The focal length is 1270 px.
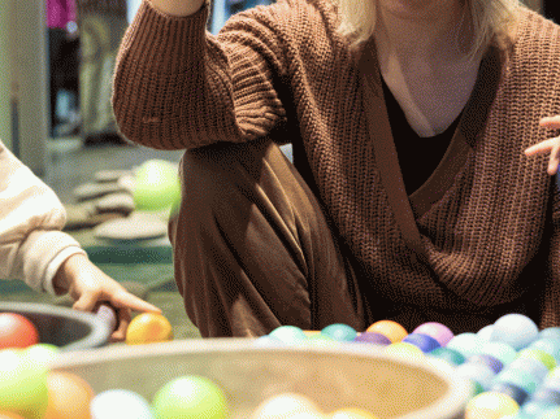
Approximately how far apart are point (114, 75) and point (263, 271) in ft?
1.16

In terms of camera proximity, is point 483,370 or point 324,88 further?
point 324,88

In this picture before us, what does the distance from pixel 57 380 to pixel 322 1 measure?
1334 mm

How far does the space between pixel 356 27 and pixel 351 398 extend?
1.24 metres

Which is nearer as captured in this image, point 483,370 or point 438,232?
point 483,370

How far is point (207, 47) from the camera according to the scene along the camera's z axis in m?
1.81

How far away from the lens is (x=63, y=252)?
1.47m

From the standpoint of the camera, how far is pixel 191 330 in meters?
3.20

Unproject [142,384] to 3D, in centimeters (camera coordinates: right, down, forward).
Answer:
(-8, 11, 81)

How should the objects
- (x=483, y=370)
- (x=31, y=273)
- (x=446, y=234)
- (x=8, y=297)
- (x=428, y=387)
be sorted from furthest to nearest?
1. (x=8, y=297)
2. (x=446, y=234)
3. (x=31, y=273)
4. (x=483, y=370)
5. (x=428, y=387)

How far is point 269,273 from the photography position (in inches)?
73.6

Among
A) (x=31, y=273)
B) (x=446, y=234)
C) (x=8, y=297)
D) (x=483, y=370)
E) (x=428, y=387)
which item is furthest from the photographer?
(x=8, y=297)

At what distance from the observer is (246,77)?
1.91 metres

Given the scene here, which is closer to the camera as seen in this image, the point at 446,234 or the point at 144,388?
the point at 144,388

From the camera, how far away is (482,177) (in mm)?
1874

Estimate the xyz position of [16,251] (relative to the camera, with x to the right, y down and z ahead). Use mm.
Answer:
(-305, 47, 1534)

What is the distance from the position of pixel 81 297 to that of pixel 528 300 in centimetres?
84

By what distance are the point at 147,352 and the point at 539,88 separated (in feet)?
4.03

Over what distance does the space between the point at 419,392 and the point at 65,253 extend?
0.79 metres

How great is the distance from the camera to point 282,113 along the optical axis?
1.97m

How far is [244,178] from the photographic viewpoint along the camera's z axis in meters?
1.87

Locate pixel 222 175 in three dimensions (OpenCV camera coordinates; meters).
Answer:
(-0.08, -0.05, 1.87)

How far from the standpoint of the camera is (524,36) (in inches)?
77.5
